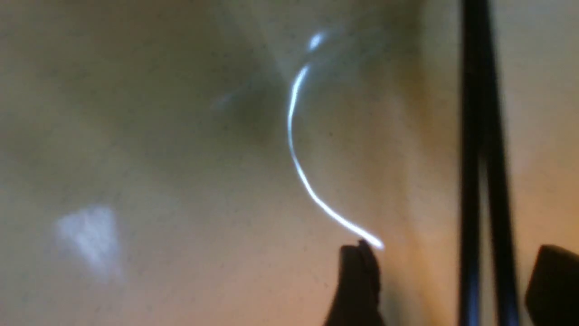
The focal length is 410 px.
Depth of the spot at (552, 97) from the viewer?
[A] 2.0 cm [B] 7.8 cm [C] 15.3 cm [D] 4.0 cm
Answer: [C]
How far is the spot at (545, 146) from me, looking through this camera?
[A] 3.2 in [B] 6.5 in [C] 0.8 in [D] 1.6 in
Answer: [B]
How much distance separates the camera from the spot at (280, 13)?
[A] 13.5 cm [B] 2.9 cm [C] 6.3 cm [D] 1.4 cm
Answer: [A]
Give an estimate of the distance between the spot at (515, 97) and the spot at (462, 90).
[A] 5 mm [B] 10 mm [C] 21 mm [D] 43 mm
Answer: [C]
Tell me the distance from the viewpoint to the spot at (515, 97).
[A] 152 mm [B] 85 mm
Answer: [A]
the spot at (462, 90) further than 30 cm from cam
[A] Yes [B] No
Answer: [B]
